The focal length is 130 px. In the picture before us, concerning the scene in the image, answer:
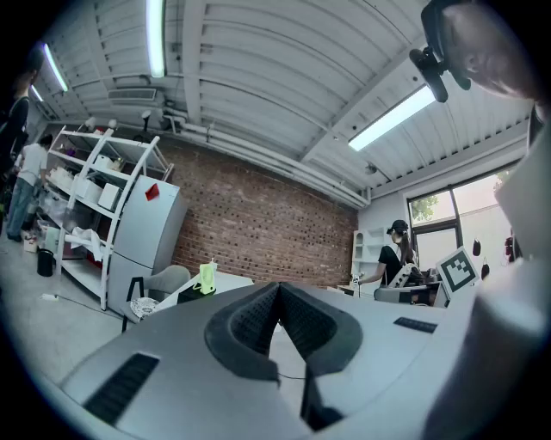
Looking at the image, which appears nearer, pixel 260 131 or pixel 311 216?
pixel 260 131

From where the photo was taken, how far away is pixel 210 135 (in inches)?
65.68

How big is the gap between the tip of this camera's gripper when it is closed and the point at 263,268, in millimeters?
1941

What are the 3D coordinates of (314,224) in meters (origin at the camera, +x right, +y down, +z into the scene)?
(0.706, 0.116, 2.432)

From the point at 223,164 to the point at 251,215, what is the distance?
38.71 inches

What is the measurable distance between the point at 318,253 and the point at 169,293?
89.25 inches

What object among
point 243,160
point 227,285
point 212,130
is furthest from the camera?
point 243,160

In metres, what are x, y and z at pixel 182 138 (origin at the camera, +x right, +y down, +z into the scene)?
(-1.629, -1.380, 1.737)

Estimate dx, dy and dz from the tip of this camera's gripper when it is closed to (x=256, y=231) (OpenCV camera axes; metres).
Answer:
(-0.341, 0.146, 1.870)

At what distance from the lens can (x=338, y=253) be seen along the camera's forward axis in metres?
2.540

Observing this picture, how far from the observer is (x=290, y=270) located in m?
2.064

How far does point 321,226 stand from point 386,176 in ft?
5.868

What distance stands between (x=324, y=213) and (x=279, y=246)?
119.2cm

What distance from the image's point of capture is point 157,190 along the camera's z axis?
3.368 ft

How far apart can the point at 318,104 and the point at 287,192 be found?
1.466 metres

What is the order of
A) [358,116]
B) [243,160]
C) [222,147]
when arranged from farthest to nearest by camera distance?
[243,160]
[222,147]
[358,116]

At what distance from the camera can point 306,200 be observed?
2.467m

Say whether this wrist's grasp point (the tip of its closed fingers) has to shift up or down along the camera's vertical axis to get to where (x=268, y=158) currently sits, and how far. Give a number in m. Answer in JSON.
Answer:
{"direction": "up", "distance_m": 1.023}

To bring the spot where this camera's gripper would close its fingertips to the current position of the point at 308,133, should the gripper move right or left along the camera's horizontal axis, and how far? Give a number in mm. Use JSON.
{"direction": "right", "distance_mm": 475}

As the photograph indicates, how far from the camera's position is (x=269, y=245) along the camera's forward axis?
2015 mm

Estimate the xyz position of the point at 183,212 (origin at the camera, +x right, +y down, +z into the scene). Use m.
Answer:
(-1.223, -0.079, 1.482)

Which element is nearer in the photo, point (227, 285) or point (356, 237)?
point (227, 285)

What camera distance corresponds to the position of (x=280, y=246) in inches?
81.95

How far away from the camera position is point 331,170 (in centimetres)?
247.2

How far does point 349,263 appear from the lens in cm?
262.3

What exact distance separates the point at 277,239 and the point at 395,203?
2537mm

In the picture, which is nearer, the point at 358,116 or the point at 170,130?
the point at 358,116
